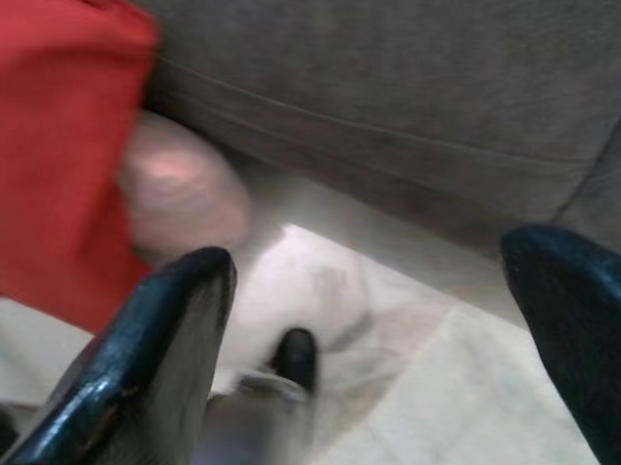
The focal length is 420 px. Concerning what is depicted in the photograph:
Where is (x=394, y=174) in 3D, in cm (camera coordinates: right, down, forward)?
(6.1, -4.3, 30.6)

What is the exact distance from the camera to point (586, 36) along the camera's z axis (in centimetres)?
23.0

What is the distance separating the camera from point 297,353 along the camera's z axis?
23.72 inches

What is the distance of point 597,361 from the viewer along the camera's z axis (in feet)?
0.23

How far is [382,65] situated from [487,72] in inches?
2.35

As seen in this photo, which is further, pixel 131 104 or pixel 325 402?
pixel 325 402

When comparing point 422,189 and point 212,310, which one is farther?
point 422,189

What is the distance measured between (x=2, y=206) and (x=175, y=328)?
296 millimetres

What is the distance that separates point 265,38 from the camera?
25.1cm

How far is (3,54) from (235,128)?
0.16 metres

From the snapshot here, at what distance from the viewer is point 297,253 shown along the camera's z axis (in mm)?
660

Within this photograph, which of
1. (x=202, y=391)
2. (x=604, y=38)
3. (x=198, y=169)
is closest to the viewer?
(x=202, y=391)

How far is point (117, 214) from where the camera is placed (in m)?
0.37

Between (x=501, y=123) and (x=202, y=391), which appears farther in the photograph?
(x=501, y=123)

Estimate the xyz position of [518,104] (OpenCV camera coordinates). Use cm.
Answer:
(12.2, -7.5, 24.4)

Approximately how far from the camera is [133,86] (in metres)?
0.29

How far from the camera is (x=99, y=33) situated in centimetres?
23.0

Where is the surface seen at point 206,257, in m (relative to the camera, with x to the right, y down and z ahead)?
(-0.022, 0.005, 0.087)

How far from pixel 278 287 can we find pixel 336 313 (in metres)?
0.10

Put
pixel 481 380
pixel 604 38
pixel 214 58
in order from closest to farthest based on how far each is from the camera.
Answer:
pixel 604 38 → pixel 214 58 → pixel 481 380

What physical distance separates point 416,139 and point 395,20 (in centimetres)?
7.3

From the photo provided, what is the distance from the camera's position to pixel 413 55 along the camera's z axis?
0.24 metres

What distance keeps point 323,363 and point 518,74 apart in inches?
20.48
